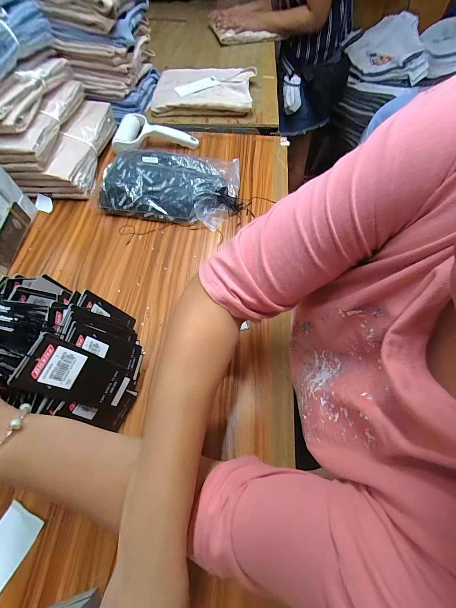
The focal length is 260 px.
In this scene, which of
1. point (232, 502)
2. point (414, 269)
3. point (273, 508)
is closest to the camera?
point (414, 269)

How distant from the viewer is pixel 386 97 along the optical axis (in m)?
1.301

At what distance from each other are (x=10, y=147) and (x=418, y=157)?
0.601 m

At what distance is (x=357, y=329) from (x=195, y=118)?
709 mm

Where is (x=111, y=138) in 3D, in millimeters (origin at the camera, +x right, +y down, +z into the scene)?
(-275, -391, 602)

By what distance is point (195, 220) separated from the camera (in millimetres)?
506

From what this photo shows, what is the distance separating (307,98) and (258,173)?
72.6cm

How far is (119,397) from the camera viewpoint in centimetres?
30.8

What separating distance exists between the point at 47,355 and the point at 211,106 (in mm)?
722

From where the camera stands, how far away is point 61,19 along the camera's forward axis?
1.652 ft

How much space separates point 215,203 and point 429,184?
411 mm

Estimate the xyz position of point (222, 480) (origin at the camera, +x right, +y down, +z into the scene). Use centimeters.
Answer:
(-0.6, 16.6, 24.1)

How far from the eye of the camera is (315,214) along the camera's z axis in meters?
0.194

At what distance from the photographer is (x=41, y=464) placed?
0.620ft

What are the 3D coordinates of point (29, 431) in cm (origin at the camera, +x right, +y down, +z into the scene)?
(-15.3, 9.8, 19.6)

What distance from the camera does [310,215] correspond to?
0.641ft

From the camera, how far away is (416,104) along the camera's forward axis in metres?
0.160

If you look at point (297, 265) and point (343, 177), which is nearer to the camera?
point (343, 177)

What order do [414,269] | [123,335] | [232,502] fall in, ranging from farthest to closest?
[123,335] > [232,502] > [414,269]

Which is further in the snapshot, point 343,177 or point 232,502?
point 232,502

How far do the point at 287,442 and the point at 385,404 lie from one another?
0.175 metres

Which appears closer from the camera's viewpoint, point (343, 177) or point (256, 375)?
point (343, 177)

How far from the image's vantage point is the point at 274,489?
8.21 inches
